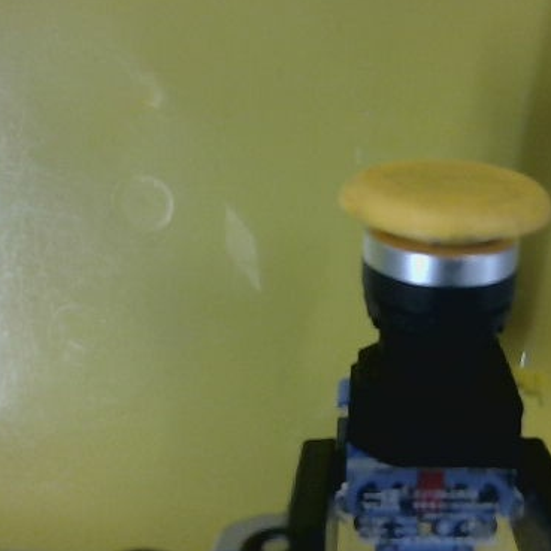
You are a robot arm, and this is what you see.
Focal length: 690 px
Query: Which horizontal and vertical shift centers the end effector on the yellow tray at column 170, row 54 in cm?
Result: left 6.3 centimetres; up 10.0 centimetres
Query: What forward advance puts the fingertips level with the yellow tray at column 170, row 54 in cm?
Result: 2.7 centimetres
